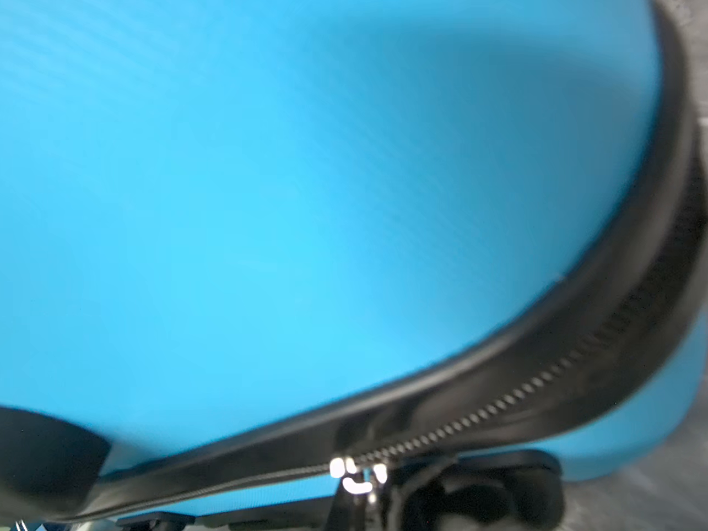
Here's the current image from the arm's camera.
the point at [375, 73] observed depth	1.5 inches
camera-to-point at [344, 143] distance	1.6 inches
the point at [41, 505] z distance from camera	3.0 inches
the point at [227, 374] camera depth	2.5 inches
